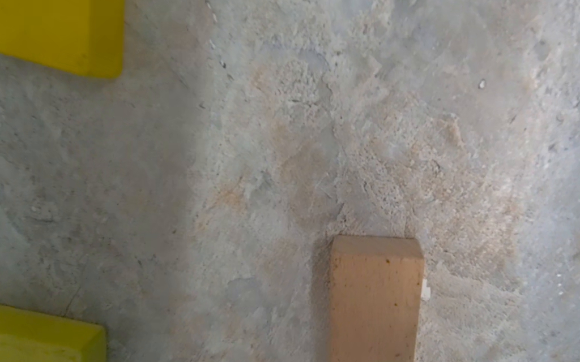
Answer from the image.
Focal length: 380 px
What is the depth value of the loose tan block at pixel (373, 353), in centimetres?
12.0 cm from the camera.
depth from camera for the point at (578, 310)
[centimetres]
The camera is 11.6 cm from the point at (578, 310).
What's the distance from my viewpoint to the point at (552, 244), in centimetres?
The camera is 11.3 cm from the point at (552, 244).
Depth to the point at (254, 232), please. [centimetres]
Depth: 13.2 cm.
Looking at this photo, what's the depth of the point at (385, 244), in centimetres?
That's 11.8 cm.
